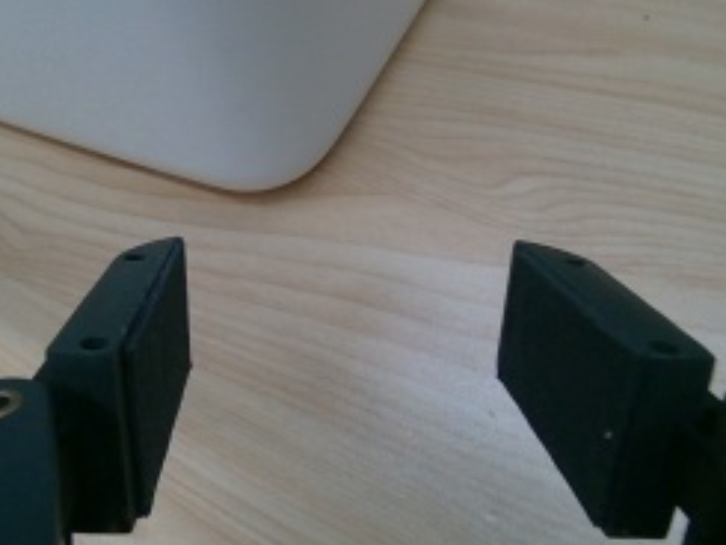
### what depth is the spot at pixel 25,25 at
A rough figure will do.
The camera sees the spot at pixel 25,25 at a depth of 19 centimetres.

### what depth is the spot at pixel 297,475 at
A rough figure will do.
The camera sees the spot at pixel 297,475 at a depth of 18 centimetres.

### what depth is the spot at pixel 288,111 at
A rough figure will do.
The camera sees the spot at pixel 288,111 at a depth of 20 centimetres.

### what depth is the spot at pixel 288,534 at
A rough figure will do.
The camera sees the spot at pixel 288,534 at a depth of 17 centimetres.

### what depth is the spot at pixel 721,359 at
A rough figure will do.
The camera sees the spot at pixel 721,359 at a depth of 19 centimetres.

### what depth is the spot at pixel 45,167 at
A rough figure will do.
The camera sees the spot at pixel 45,167 at a depth of 25 centimetres.

